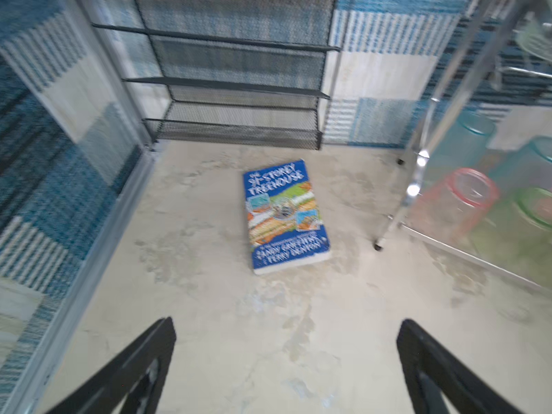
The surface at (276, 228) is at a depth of 0.405 meters.
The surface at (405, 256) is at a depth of 0.406 meters.
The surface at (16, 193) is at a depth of 0.331 meters.
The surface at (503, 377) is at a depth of 0.312 meters.
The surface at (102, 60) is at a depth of 0.447 meters.
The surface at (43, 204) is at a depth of 0.369 meters.
